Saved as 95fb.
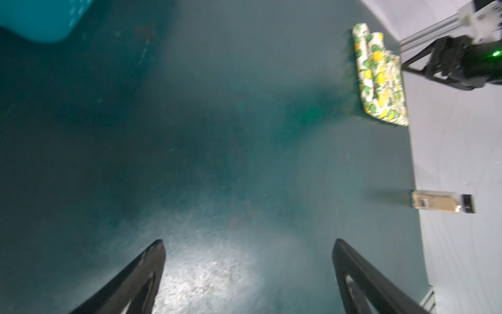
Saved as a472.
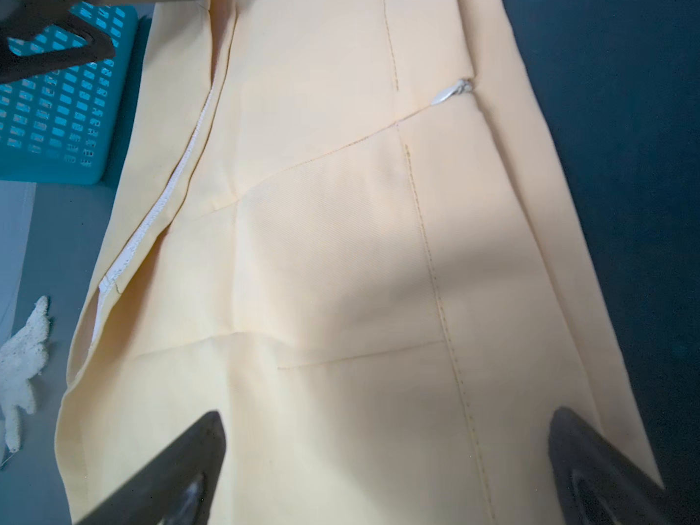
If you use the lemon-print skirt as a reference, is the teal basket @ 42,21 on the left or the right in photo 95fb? Left
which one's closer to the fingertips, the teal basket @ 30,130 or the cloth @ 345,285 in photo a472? The cloth
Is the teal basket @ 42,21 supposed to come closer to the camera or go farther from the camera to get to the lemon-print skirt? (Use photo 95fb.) Farther
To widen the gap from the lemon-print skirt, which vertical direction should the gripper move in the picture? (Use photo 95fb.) Down
